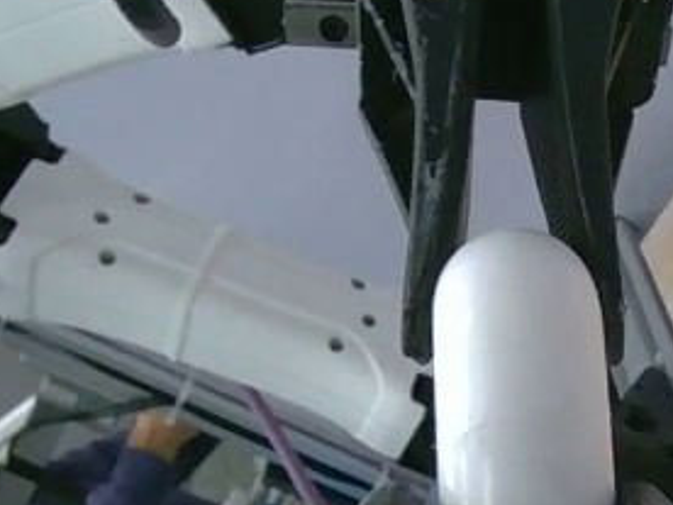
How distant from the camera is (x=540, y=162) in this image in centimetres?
16.9

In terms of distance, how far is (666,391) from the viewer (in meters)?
0.567

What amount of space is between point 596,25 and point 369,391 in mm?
325

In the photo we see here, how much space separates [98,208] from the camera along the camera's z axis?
1.575ft

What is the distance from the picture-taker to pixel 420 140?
0.161 metres

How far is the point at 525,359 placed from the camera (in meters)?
0.137

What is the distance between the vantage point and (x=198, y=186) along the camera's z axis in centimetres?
79.9

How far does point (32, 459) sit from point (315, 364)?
49.9 cm

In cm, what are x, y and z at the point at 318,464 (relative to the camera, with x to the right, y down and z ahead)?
(-1.3, 17.6, 88.3)

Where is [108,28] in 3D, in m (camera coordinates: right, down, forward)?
(-0.069, -0.069, 0.360)

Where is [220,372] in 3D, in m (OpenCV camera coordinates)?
(-0.049, 0.054, 0.487)

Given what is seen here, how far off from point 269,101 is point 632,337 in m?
0.299

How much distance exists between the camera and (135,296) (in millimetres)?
471

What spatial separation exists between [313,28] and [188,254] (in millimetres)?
263

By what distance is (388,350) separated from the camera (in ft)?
1.548

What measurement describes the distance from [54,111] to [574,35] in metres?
0.668

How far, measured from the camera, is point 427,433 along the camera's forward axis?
472 mm

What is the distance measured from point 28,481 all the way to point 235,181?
0.316 metres
